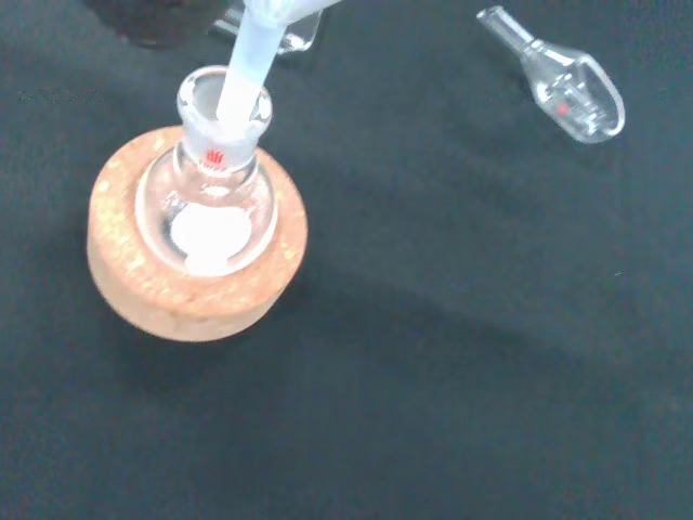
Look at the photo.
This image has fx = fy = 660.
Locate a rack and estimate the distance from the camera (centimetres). I don't see a rack.
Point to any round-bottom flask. column 213, row 212
